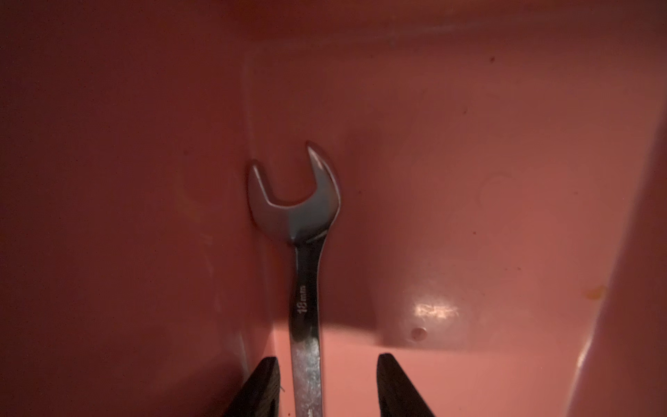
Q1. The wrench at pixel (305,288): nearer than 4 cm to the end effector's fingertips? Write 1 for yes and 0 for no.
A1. 1

